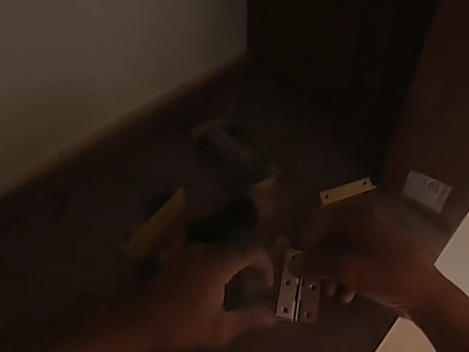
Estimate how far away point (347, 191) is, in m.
0.474
